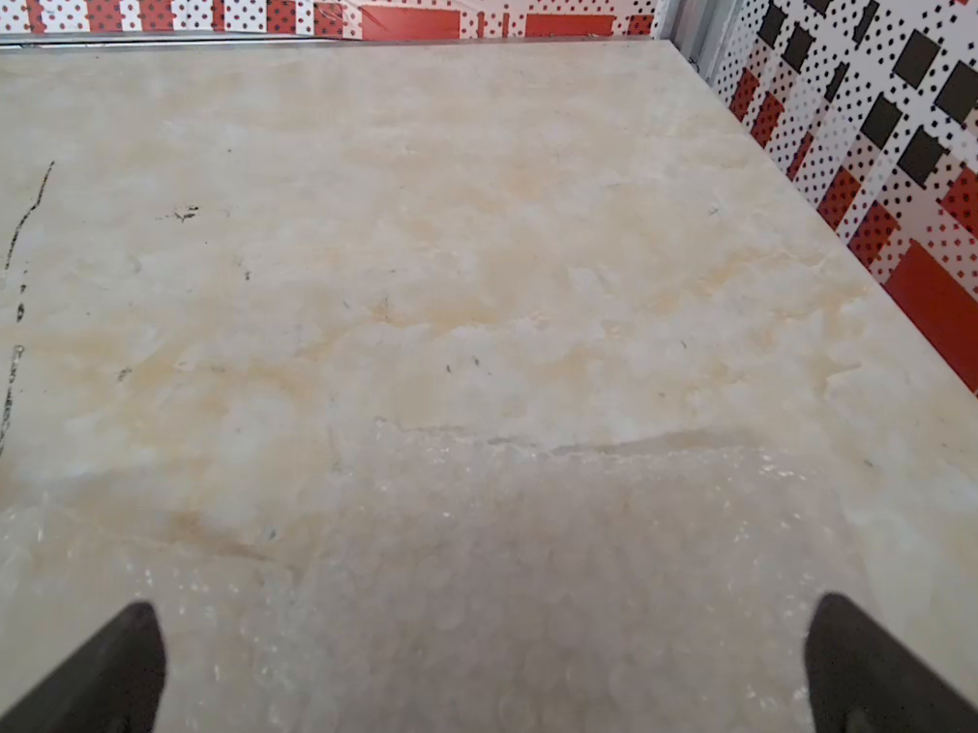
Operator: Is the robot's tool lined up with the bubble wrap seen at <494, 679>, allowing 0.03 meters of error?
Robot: no
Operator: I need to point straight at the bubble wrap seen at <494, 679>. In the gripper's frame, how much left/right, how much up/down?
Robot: right: 0.007 meters, down: 0.077 meters
